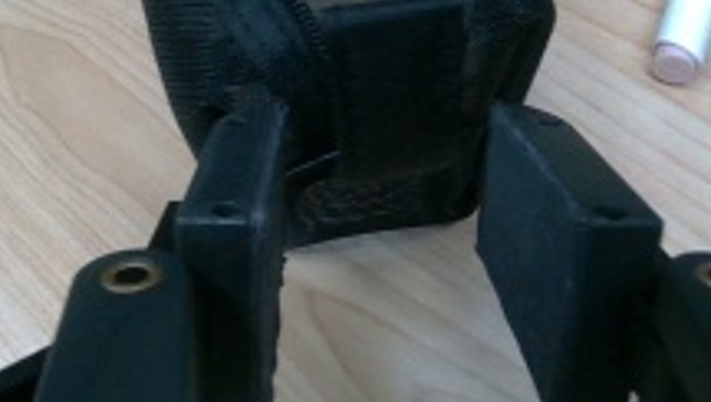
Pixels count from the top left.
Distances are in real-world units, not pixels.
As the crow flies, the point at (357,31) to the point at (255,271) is 1.4 inches.
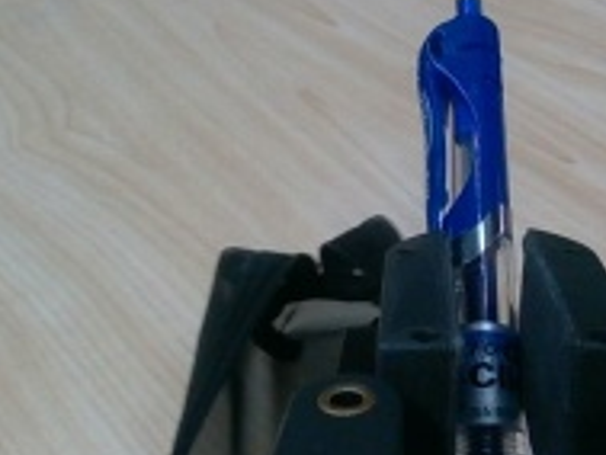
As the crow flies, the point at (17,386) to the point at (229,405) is 4.0 inches.
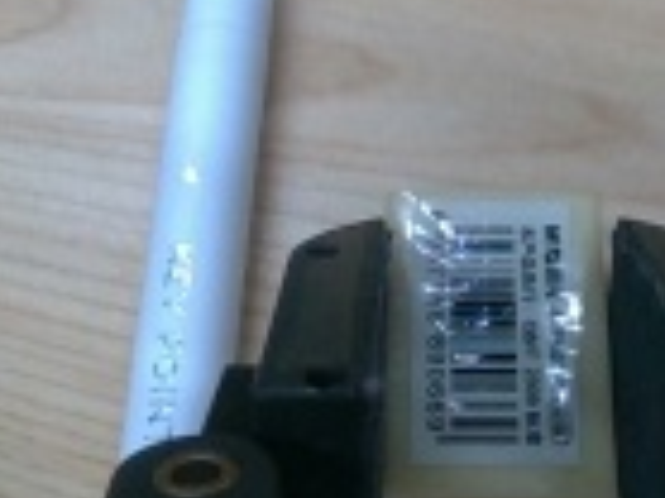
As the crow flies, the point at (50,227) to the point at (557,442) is 3.2 inches.
